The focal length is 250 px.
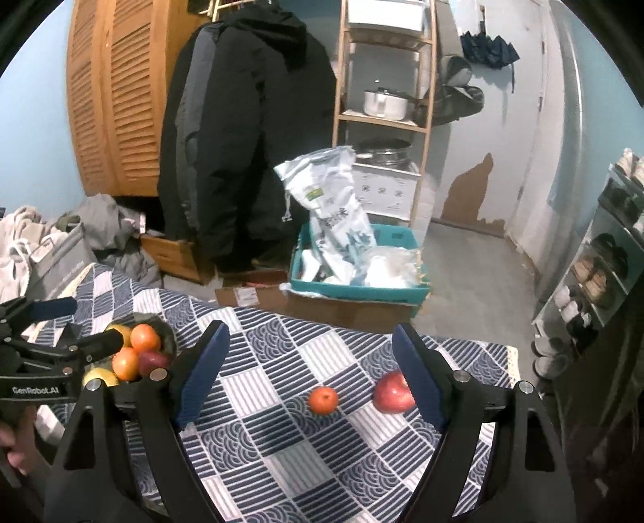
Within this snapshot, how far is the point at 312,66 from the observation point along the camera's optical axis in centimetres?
65.6

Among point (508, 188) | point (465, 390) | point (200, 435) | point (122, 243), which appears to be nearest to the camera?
point (465, 390)

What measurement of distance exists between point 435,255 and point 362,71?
3.380 ft

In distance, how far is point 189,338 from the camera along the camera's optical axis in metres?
0.424

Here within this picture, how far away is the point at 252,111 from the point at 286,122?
0.096 meters

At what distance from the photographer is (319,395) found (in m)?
0.329

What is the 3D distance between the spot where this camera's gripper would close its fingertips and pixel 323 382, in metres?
0.303

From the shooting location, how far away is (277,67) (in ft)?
1.711

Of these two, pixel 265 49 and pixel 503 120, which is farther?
pixel 503 120

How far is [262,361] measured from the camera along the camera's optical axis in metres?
0.399

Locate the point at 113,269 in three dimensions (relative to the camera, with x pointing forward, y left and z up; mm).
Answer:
(545, 567, -27)

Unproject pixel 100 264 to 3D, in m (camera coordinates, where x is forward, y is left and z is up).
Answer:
(0.548, 0.635, -0.014)

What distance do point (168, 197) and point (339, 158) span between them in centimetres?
53.1

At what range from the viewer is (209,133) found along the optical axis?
52.4cm

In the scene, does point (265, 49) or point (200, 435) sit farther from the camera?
point (265, 49)

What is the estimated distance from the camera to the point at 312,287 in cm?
58.9

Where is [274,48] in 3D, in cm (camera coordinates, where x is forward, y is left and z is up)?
(51.1, 10.4, 60.2)

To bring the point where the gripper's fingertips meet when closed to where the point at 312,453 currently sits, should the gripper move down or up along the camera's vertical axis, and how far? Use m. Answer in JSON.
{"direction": "down", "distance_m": 0.248}

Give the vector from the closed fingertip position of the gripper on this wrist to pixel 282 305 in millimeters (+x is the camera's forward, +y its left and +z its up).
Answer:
(722, 100, -120)

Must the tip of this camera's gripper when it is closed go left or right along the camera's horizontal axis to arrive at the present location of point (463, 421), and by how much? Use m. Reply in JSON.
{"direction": "right", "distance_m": 0.044}

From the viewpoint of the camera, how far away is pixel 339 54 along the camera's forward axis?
55.6 centimetres

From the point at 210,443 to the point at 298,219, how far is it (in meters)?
0.596

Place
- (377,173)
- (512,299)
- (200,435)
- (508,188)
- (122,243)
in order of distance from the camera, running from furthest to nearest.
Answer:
1. (508,188)
2. (512,299)
3. (122,243)
4. (377,173)
5. (200,435)

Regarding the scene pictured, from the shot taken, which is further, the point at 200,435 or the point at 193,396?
the point at 200,435

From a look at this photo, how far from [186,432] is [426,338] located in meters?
0.446

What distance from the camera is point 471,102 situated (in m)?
0.526

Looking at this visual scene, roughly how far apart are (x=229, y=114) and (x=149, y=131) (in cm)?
37.6
